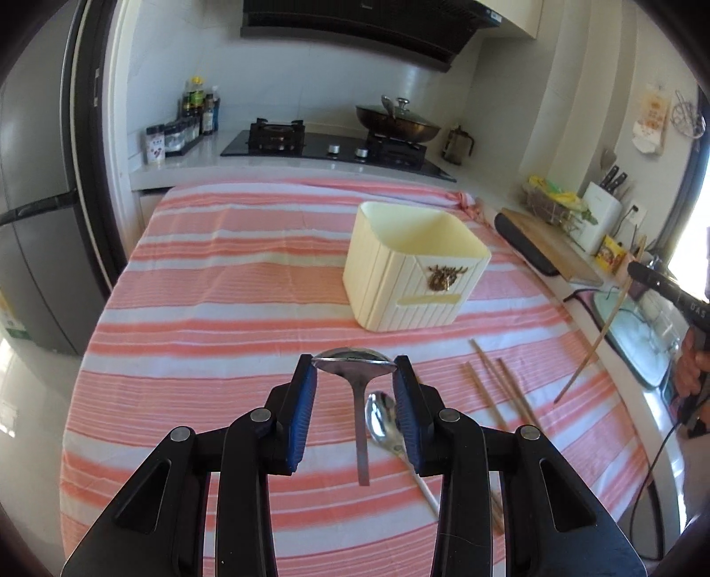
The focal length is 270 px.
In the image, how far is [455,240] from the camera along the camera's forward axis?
1.269 ft

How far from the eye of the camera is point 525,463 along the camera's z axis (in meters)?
0.049

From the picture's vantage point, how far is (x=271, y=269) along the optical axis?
1.321 feet

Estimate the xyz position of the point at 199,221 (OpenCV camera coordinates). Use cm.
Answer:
(-30.3, -14.3, 46.8)

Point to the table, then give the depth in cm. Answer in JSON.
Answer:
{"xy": [222, 275], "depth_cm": 37.1}

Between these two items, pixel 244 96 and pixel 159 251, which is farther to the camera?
pixel 244 96

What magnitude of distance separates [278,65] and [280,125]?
1.172ft

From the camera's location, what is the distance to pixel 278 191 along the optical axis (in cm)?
59.6

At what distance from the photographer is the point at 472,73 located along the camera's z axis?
93.0cm

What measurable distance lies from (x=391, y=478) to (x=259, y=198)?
582mm

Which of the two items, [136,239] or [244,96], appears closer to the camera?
[136,239]

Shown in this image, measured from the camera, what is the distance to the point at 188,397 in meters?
0.234

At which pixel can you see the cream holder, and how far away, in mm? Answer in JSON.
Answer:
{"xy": [412, 284], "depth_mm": 309}

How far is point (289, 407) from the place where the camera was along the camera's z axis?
79 mm

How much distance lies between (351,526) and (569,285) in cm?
61.6

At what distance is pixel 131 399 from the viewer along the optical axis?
20.7 cm

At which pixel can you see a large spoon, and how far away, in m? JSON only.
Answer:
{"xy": [355, 370], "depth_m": 0.119}

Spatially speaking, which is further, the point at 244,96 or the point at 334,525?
the point at 244,96

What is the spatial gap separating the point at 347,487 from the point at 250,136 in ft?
2.999

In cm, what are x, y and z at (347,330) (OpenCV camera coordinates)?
(-0.7, 4.7, 35.0)
